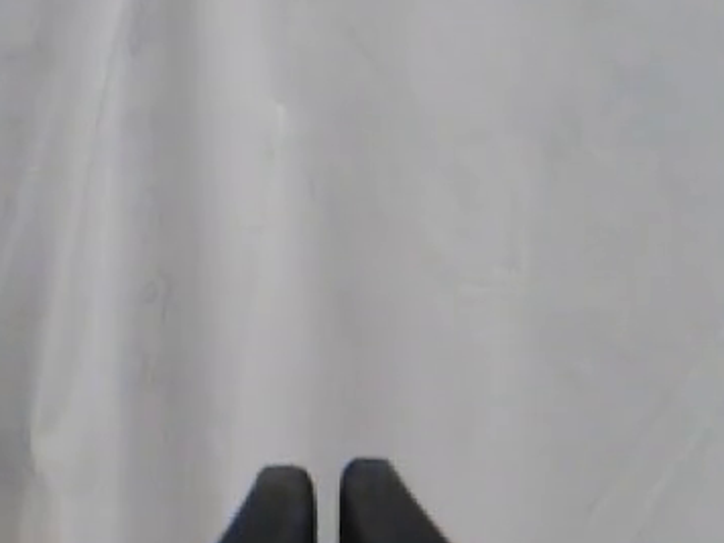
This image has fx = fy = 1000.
By my estimate, pixel (x=41, y=304) is 86.4 cm from the camera.
From pixel (x=413, y=33) to pixel (x=474, y=121) it is 8.5 cm.
From pixel (x=253, y=356) to pixel (x=696, y=92) it is 39.6 cm.
Measured in 3D, the distance from pixel (x=41, y=304) to pixel (x=80, y=363) is 6.2 cm.
Of the two, pixel (x=253, y=356) and pixel (x=696, y=92), the one nearest the camera is pixel (x=696, y=92).
The camera is separated from pixel (x=578, y=251) by 75.4 cm.
The distance between the lens and pixel (x=474, y=121) is 77.6 cm.
By my estimate, pixel (x=413, y=33) is 79.0 cm from the camera.
